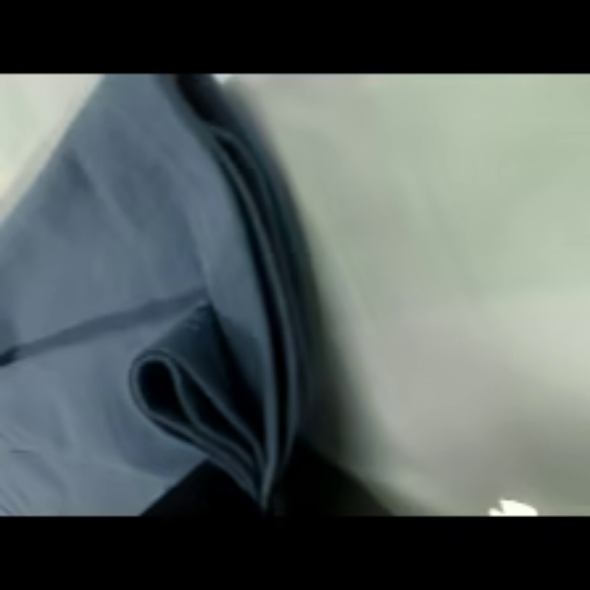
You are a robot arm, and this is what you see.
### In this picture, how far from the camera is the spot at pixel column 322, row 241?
136 millimeters

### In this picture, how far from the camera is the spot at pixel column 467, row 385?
126 millimeters

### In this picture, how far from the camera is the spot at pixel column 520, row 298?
109 millimeters

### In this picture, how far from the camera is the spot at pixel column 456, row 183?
107 millimeters

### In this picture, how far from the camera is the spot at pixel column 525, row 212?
101 millimeters

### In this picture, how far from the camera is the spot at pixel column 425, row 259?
119 millimeters

